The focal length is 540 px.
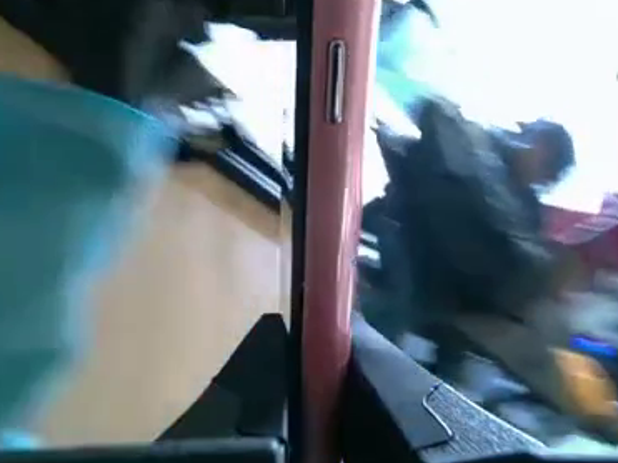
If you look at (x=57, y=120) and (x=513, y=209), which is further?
(x=513, y=209)

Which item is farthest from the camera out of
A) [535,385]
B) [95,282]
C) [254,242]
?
[535,385]

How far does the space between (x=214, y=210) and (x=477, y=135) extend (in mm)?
1191

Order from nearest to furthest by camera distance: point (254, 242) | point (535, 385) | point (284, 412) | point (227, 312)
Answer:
point (284, 412) → point (227, 312) → point (254, 242) → point (535, 385)

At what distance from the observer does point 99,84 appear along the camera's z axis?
23.4cm

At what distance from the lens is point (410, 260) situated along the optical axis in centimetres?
117.5

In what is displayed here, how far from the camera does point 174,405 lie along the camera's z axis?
0.395 metres

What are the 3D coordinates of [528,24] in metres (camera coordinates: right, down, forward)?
(1.404, -1.328, 3.609)

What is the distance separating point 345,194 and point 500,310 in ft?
4.178

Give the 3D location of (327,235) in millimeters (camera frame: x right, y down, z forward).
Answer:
(3, 1, 80)

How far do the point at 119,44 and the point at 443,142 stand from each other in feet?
3.915

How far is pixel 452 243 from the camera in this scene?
3.902ft

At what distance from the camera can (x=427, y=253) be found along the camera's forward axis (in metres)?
1.192

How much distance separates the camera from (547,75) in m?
3.758

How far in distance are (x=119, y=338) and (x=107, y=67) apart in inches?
8.65

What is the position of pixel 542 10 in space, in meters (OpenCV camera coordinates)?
(1.469, -1.394, 3.565)

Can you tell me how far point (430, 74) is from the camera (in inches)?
148.48

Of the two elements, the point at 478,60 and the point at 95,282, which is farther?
the point at 478,60

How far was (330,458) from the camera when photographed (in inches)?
3.32

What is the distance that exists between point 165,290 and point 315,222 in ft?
1.294

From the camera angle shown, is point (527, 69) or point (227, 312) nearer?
point (227, 312)

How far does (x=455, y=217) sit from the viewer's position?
1.203 meters

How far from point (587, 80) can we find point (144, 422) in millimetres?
4032
